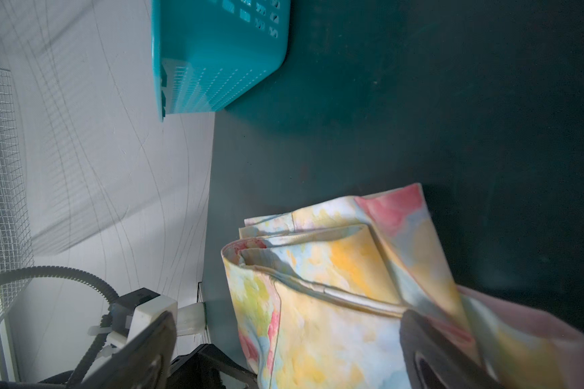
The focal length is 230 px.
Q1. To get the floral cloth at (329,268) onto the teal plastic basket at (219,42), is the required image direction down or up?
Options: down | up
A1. up

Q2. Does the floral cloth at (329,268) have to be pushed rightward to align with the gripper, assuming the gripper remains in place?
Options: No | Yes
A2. No

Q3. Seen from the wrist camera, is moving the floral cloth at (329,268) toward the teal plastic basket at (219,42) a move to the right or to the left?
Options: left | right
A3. left

